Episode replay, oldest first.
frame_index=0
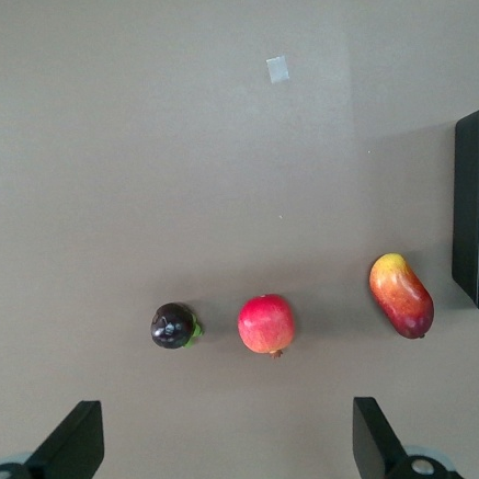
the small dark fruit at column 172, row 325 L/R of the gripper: left
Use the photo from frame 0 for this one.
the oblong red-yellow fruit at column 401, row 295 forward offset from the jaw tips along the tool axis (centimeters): 38
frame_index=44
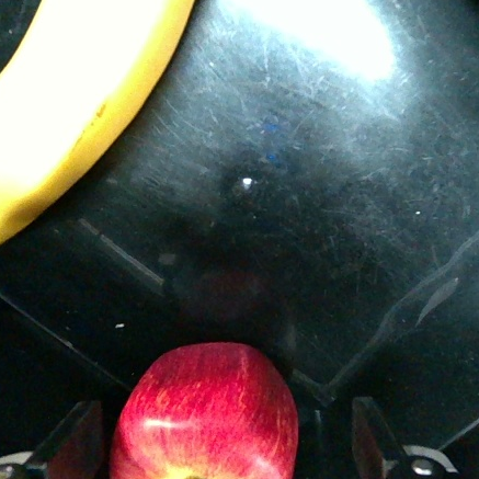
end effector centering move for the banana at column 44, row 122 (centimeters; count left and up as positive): 5, 10
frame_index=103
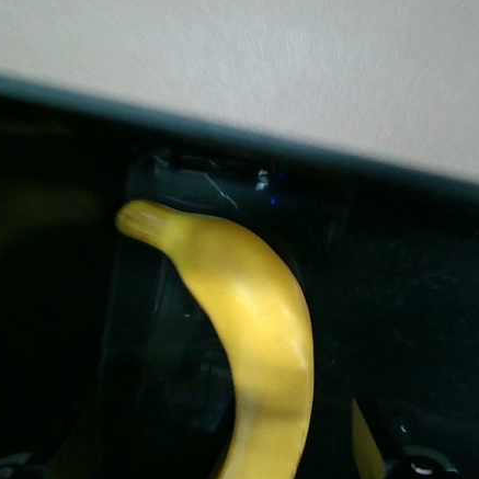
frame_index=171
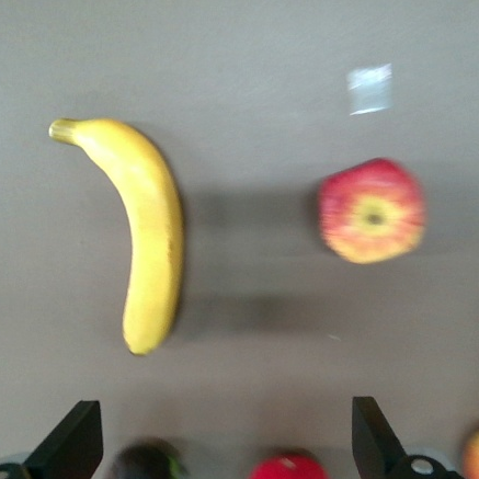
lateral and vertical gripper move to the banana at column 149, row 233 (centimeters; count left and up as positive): 7, 6
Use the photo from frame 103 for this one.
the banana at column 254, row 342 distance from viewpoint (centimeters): 17
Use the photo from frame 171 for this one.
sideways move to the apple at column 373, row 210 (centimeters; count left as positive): -8
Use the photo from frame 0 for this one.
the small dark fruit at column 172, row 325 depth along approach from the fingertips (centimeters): 41
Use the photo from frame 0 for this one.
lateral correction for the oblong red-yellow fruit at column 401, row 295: right
